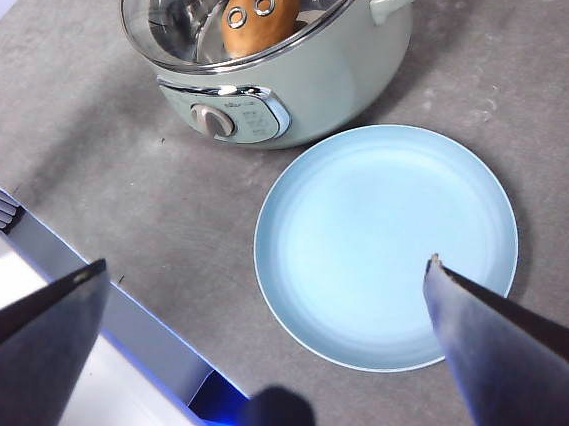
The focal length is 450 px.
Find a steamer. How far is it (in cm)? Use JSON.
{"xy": [330, 66], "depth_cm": 34.4}
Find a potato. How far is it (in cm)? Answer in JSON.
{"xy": [256, 10], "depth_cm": 38.4}
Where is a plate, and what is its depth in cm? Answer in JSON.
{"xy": [386, 245], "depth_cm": 36.5}
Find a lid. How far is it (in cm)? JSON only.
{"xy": [172, 6], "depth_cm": 44.5}
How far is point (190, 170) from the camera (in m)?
0.478
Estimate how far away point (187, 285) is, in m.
0.420
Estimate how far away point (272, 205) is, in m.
0.403
